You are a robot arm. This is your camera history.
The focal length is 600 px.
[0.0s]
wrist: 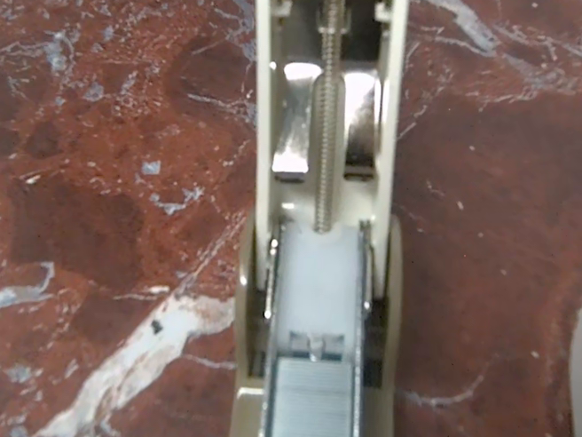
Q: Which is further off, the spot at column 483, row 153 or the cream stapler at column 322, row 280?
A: Of the spot at column 483, row 153 and the cream stapler at column 322, row 280, the one farther from the camera is the spot at column 483, row 153.
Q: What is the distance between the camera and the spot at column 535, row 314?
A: Relative to the camera, the spot at column 535, row 314 sits at a depth of 0.120 m.
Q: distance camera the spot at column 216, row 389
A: The z-distance from the camera to the spot at column 216, row 389 is 0.116 m.
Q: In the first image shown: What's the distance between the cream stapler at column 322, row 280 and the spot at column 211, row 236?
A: The real-world distance between the cream stapler at column 322, row 280 and the spot at column 211, row 236 is approximately 0.042 m.
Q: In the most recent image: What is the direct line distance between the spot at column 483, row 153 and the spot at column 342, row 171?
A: The distance from the spot at column 483, row 153 to the spot at column 342, row 171 is 0.056 m.
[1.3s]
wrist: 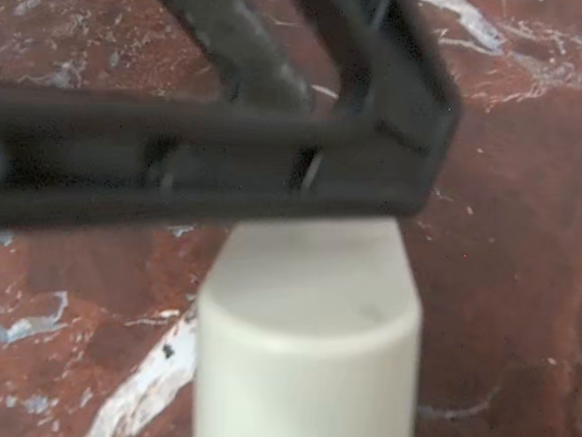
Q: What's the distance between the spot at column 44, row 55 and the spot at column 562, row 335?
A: A straight line from the spot at column 44, row 55 to the spot at column 562, row 335 would be 0.152 m long.
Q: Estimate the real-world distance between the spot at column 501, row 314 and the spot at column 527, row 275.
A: The direct distance between the spot at column 501, row 314 and the spot at column 527, row 275 works out to 0.010 m.
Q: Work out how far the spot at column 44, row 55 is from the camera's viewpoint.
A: The camera is separated from the spot at column 44, row 55 by 0.175 m.
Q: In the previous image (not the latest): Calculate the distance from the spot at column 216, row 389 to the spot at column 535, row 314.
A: Going straight from the spot at column 216, row 389 to the spot at column 535, row 314 covers 0.064 m.
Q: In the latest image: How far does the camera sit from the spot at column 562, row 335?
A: Along the camera's viewing axis, the spot at column 562, row 335 is 0.115 m out.
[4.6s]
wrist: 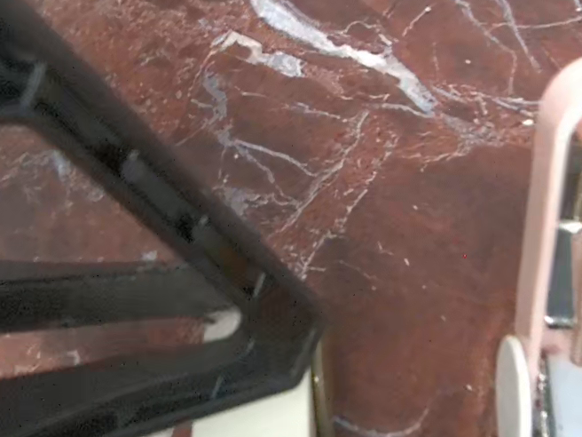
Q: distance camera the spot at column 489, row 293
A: The distance from the camera to the spot at column 489, row 293 comes out to 0.154 m.
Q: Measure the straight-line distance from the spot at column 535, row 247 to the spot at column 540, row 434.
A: The 3D distance between the spot at column 535, row 247 and the spot at column 540, row 434 comes to 0.036 m.
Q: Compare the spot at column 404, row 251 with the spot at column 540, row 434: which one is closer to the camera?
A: Between the spot at column 404, row 251 and the spot at column 540, row 434, the one that comes first in depth is the spot at column 540, row 434.
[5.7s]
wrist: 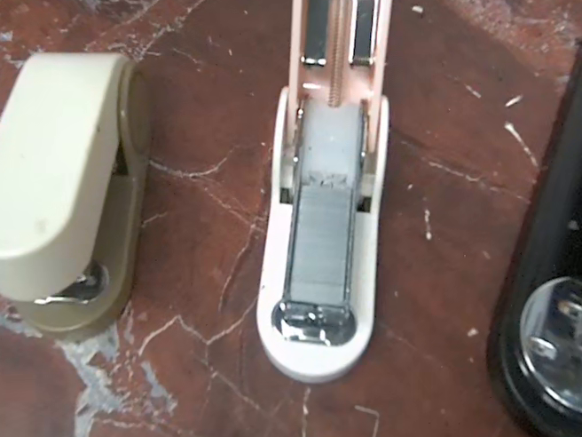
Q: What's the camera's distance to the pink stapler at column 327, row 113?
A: The pink stapler at column 327, row 113 is at a depth of 0.148 m.
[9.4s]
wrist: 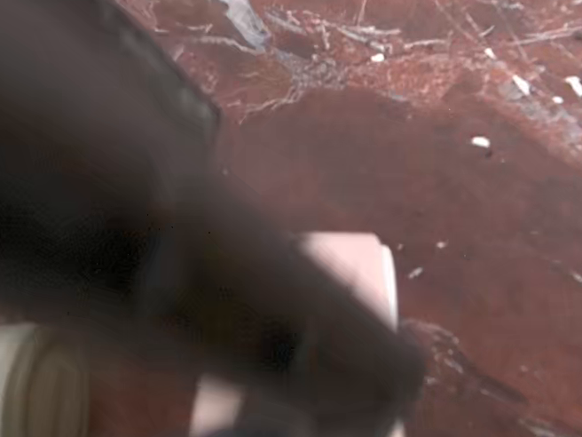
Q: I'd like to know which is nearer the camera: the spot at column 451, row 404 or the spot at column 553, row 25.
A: Of the spot at column 451, row 404 and the spot at column 553, row 25, the lower depth value goes to the spot at column 451, row 404.
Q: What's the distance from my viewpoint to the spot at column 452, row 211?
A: The image puts the spot at column 452, row 211 at a depth of 0.123 m.
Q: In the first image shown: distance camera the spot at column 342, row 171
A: From where the picture was taken, the spot at column 342, row 171 is about 0.100 m away.
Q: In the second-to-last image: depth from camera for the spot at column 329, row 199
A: Measured from the camera, the spot at column 329, row 199 is 0.143 m away.
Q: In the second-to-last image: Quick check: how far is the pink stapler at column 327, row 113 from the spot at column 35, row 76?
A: Between the pink stapler at column 327, row 113 and the spot at column 35, row 76, the distance is 0.070 m.
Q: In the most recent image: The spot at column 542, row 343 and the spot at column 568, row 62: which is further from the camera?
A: Of the spot at column 542, row 343 and the spot at column 568, row 62, the one with the larger depth is the spot at column 568, row 62.
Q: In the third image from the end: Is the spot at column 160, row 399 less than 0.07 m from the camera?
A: No.
